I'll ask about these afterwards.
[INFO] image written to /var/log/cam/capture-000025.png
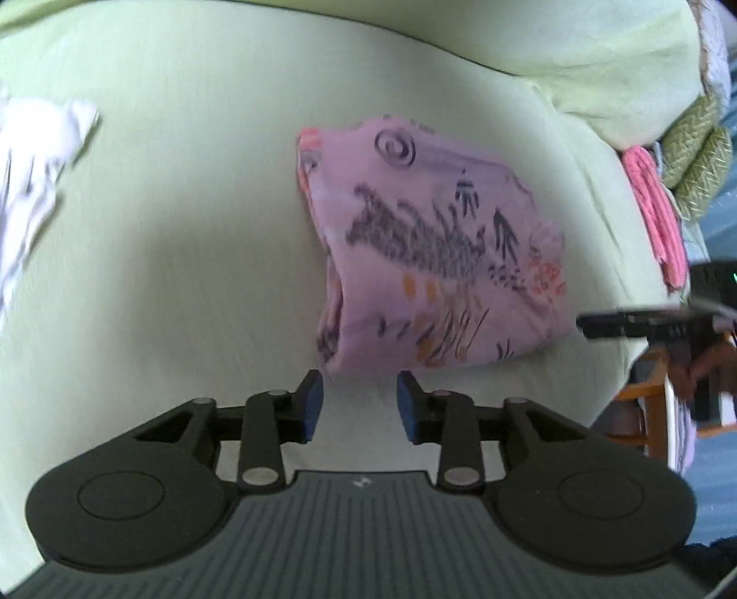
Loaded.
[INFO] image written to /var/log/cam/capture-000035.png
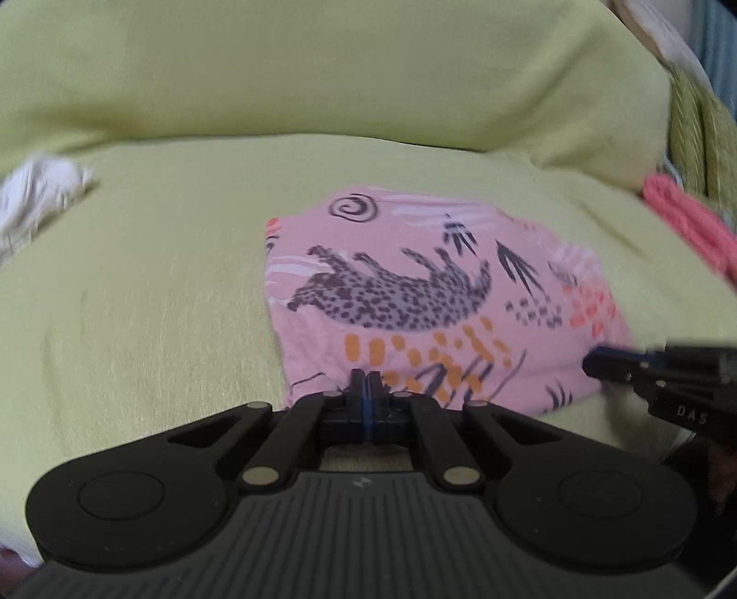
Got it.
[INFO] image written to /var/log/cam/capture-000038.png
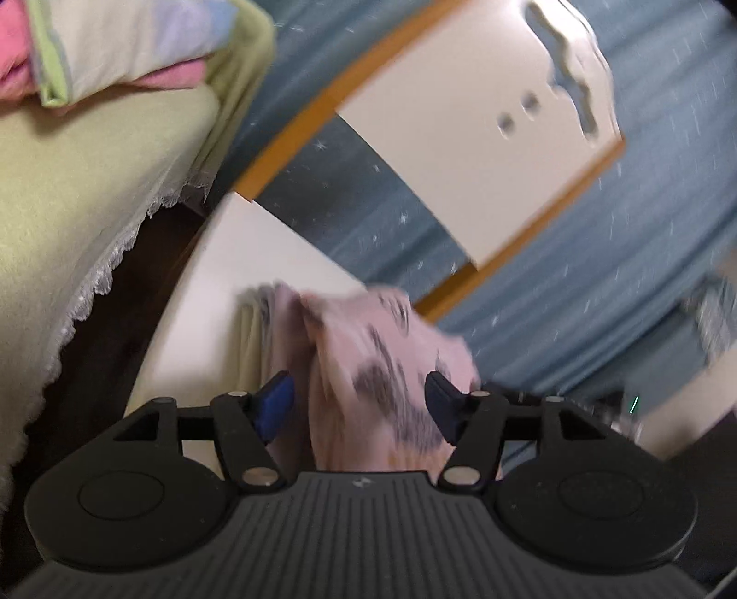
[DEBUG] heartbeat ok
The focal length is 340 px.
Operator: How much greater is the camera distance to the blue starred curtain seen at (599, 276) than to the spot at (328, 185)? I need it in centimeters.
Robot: 29.7 centimeters
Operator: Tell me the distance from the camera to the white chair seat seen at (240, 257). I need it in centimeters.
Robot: 28.3 centimeters
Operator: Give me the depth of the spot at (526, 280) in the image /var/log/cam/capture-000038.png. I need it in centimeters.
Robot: 110.4 centimeters
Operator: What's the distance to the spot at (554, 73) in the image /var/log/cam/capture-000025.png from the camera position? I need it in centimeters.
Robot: 44.1 centimeters
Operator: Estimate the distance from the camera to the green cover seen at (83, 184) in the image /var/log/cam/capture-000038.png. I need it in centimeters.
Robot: 18.5 centimeters
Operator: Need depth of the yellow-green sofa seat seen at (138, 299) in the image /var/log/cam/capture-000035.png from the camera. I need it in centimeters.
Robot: 19.6 centimeters
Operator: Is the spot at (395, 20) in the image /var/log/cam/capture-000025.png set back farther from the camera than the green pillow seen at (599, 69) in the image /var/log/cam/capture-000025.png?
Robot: nope
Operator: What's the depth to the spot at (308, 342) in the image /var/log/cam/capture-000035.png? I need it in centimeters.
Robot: 17.3 centimeters
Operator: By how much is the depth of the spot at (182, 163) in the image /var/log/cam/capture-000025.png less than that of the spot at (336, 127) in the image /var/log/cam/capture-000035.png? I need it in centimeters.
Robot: 30.2 centimeters
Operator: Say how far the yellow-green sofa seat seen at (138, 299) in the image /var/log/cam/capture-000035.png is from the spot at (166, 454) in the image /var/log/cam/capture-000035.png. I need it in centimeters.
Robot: 17.6 centimeters
